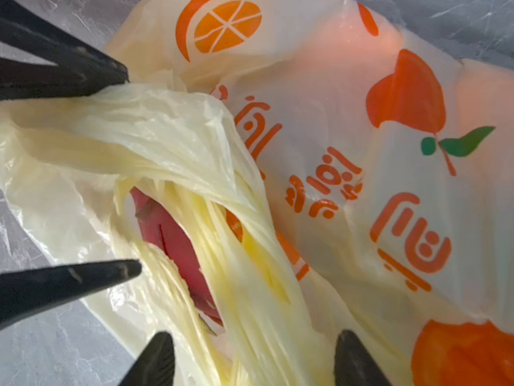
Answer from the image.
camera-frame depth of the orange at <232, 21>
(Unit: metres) 0.166 m
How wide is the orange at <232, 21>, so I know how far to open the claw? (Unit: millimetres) 21 mm
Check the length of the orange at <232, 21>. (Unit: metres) 0.034 m
